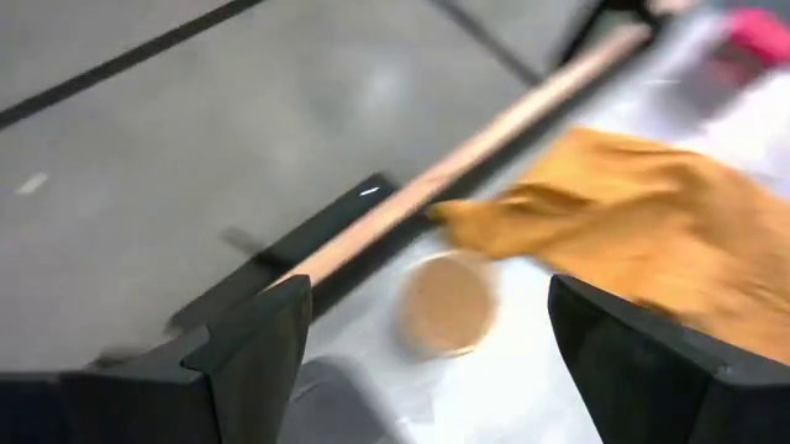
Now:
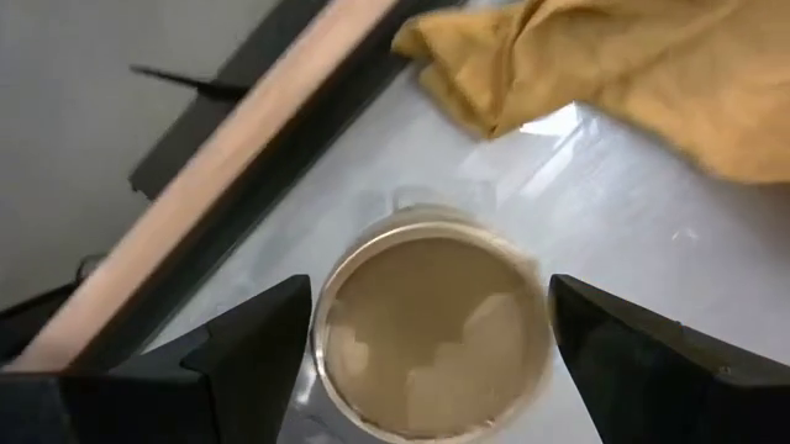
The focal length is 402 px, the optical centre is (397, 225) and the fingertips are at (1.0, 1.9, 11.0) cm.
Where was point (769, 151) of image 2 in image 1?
[629, 287]
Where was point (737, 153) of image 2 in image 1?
[614, 286]
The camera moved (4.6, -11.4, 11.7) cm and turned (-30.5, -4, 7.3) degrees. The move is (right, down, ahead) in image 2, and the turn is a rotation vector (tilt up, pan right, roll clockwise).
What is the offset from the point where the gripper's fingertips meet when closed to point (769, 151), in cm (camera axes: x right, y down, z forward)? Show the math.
Same point in image 1: (629, 287)
Lens distortion: small
With the camera's turn undone = (629, 287) rotated by (30.5, 4, -7.3) degrees = (683, 25)
Disparity in y = 25 - 151 = -126 px
Pixels from centre = 25 - 225 = -200 px
Depth = (focal length * move down - pixels from centre * move ahead) / disparity = (402 * (-11.4) - (-200) * 11.7) / (-126) = (-4582.8 - (-2340)) / (-126) = -2242.8 / (-126) = 17.8 cm
Right of the camera: about 16.7 cm
Down from the camera: about -3.4 cm
From the fingertips = (right, down, depth) - fingertips = (16.7, -3.4, 17.8) - (1.0, 1.9, 11.0) = (15.7, -5.3, 6.8) cm
If I closed now, would that point be between the fingertips? no
